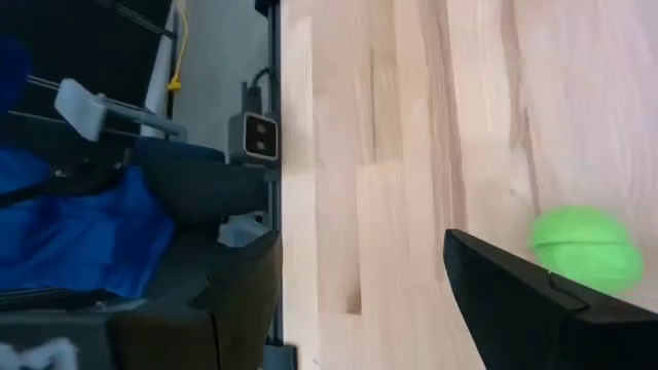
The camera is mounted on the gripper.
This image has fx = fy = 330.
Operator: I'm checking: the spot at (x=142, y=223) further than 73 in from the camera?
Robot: No.
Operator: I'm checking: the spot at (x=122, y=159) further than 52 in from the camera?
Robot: No.
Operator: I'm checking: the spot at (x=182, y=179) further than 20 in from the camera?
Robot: Yes.
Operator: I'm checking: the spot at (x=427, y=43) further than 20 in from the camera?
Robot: No.
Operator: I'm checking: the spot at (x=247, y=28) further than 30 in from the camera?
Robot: Yes.
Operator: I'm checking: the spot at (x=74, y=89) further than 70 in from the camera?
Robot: No.
